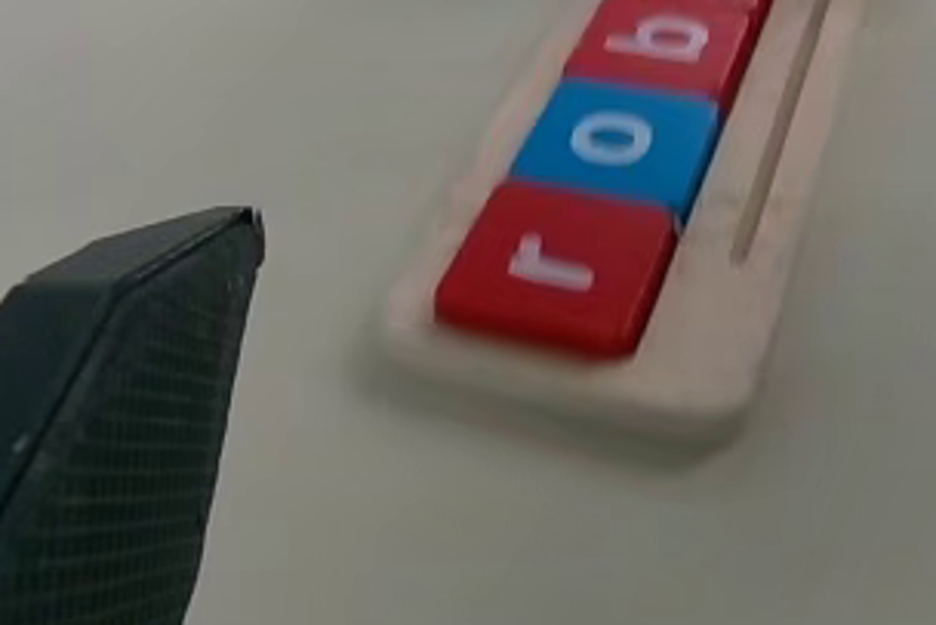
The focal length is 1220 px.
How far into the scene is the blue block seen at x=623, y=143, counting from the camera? Approx. 8.0 in
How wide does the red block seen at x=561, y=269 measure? Approx. 1.2 in
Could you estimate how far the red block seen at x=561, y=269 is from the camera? Approx. 7.1 in
